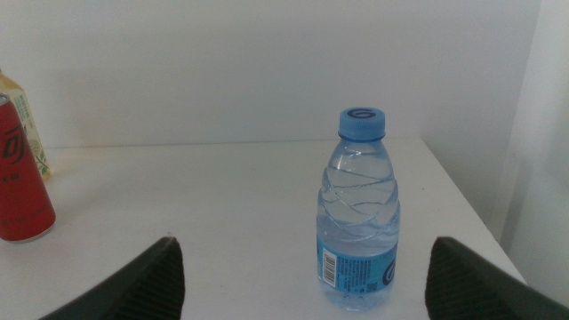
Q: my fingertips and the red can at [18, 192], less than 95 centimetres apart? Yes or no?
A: yes
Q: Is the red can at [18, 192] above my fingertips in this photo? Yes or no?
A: yes
